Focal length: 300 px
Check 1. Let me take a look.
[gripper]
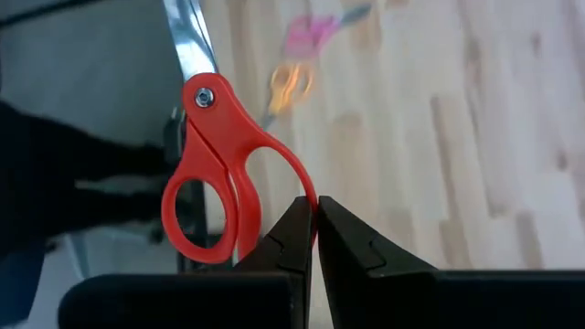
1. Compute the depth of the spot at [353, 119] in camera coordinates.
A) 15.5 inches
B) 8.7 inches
A)
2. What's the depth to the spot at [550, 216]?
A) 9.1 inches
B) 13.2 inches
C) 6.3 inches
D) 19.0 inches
B)
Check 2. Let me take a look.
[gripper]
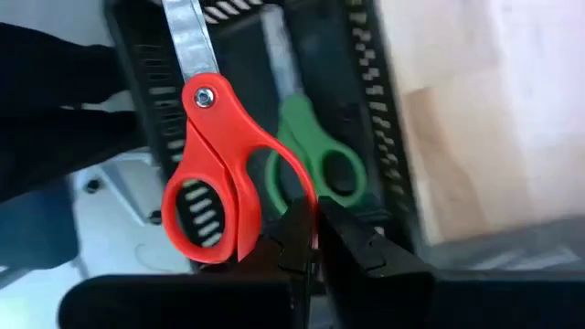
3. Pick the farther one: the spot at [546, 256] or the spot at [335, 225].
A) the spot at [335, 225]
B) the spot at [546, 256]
B)
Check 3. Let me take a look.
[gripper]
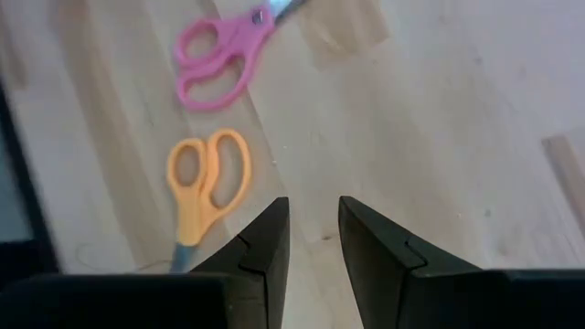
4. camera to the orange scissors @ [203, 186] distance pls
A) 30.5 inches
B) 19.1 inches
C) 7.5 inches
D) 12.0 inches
C)
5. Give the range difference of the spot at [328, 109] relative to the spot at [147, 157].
-1.3 inches
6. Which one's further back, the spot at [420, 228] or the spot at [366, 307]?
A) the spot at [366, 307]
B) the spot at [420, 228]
B)
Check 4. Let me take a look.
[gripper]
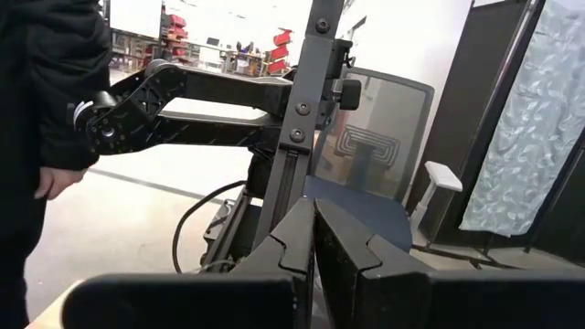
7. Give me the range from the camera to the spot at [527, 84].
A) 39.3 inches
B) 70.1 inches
B)
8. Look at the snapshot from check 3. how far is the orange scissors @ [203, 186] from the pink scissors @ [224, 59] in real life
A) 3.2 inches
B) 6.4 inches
A)
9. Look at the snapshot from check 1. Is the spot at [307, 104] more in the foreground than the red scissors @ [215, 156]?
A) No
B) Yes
A)
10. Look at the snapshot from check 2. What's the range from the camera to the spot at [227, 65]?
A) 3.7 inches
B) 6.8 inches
B)
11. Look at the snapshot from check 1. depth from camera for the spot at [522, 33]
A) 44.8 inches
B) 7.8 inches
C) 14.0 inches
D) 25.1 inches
C)
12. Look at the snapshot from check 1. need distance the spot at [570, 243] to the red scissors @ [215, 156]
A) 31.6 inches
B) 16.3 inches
B)
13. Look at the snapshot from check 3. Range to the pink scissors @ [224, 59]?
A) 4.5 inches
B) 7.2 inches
B)
